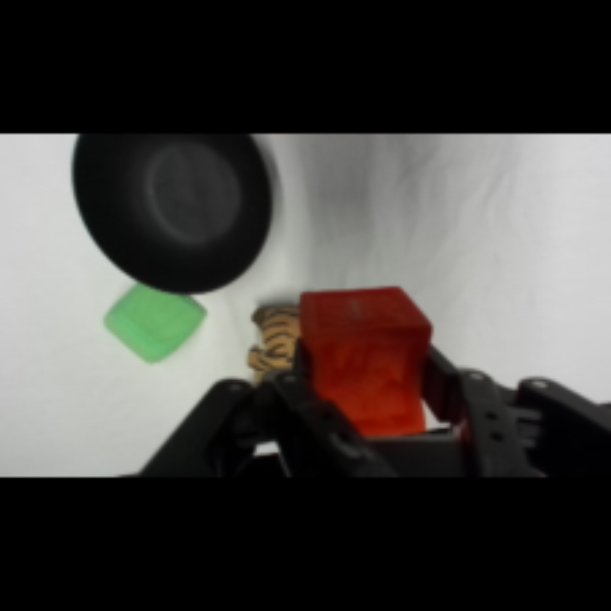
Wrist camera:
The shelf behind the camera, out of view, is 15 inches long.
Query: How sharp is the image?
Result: Somewhat blurry and soft
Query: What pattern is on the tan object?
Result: Striped
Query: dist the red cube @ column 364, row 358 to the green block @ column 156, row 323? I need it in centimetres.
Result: 29.7
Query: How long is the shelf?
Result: The shelf is 15 inches long.
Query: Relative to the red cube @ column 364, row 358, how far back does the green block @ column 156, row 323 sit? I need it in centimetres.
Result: 22.9
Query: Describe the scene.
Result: A black robotic gripper holds a red block above a white, cloth-like surface. A black bowl, a green block and a tan object with dark stripes are also on the surface.
